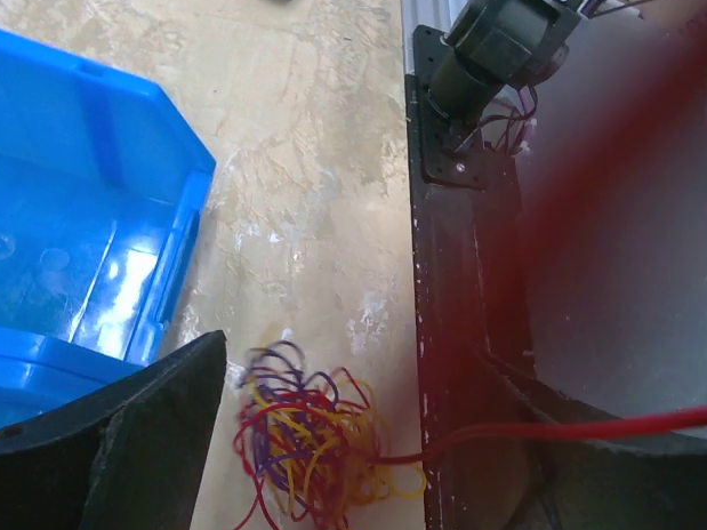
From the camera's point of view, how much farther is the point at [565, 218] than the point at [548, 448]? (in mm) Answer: The point at [565, 218] is farther by 398 mm.
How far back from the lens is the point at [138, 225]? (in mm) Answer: Roughly 316 mm from the viewpoint.
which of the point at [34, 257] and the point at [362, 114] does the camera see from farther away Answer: The more distant is the point at [362, 114].
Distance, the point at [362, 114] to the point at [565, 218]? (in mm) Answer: They're about 240 mm apart.
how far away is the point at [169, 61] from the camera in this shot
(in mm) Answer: Around 377 mm.
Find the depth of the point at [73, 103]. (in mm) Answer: It's about 245 mm away.
